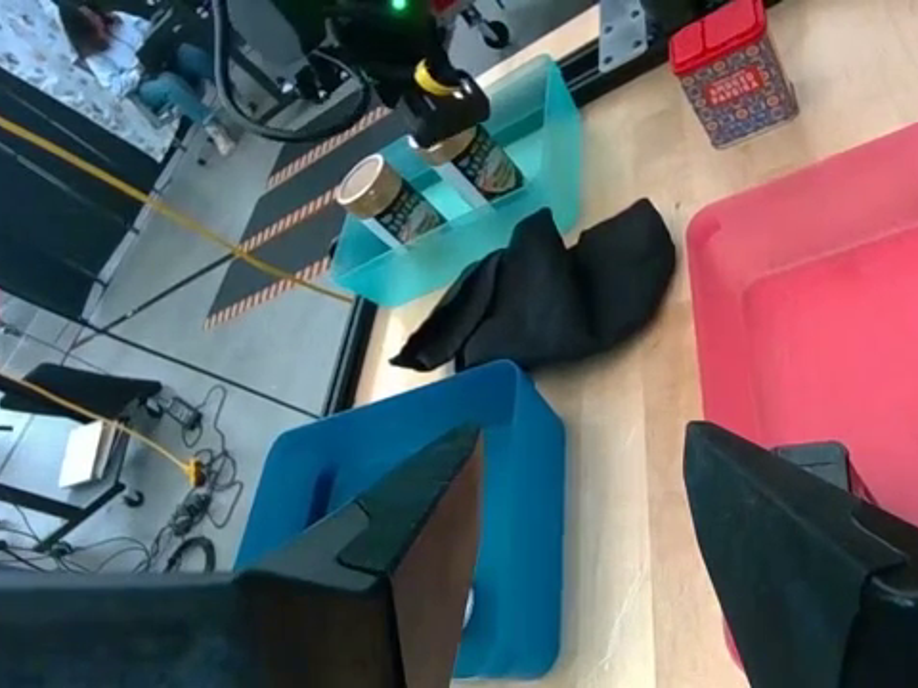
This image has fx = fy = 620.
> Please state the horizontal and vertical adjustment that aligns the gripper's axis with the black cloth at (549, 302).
right 0.5 cm, down 6.1 cm
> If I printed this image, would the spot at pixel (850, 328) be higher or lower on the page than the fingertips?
higher
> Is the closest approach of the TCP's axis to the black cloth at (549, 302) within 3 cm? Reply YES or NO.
NO
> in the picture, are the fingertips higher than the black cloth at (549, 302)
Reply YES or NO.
NO
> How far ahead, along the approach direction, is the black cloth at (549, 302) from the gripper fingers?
31.9 cm
